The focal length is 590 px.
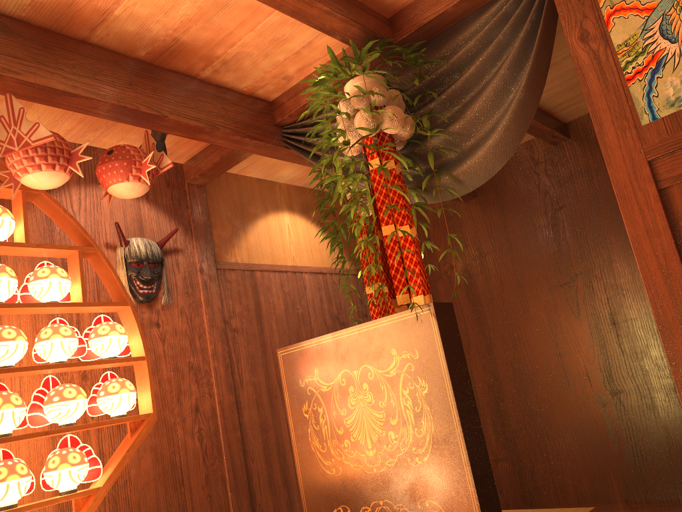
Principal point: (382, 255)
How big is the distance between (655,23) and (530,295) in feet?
8.56

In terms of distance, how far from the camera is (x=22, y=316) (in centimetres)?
260

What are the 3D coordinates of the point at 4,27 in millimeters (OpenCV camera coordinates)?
(-1337, -807, 2083)

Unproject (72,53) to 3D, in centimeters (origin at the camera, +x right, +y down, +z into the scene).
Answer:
(-119, -78, 226)

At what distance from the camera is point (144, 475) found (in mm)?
2799

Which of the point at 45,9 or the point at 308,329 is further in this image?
the point at 308,329

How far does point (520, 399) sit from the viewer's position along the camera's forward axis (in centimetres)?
426

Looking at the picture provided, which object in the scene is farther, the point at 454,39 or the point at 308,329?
the point at 308,329

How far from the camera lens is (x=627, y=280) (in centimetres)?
383

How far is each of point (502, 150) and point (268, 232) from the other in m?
2.03

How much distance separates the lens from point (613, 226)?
391 cm

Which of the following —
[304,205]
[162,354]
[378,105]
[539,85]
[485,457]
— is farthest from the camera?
[304,205]

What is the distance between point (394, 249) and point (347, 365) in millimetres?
488

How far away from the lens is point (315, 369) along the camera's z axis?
240 cm

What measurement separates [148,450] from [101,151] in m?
1.57

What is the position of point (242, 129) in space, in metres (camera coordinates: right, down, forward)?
(-0.67, -0.61, 2.83)

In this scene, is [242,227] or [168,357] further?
[242,227]

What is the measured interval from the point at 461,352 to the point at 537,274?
2223 millimetres

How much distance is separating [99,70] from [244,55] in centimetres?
60

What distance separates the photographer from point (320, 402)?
2367mm

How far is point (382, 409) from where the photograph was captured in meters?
2.20

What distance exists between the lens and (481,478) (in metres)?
2.01

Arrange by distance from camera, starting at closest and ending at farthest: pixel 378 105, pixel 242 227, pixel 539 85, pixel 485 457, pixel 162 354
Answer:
pixel 485 457 < pixel 539 85 < pixel 378 105 < pixel 162 354 < pixel 242 227
